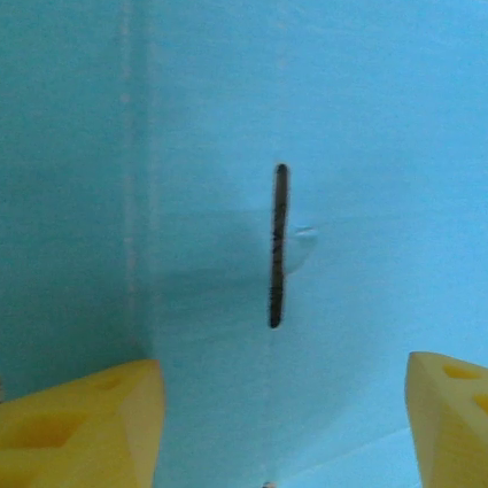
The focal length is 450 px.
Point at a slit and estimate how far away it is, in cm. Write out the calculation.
Location: (281, 172)
Opposite edges: (275, 327), (282, 165)
Size in the image = sqrt((282 - 275)**2 + (327 - 165)**2) = 162 px
Actual size ~ 4.2 cm
Depth = focal length * actual size / size in the image = 450 * 4.2 / 162 = 11.7 cm
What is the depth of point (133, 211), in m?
0.093
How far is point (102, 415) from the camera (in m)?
0.069
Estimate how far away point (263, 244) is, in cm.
11.0
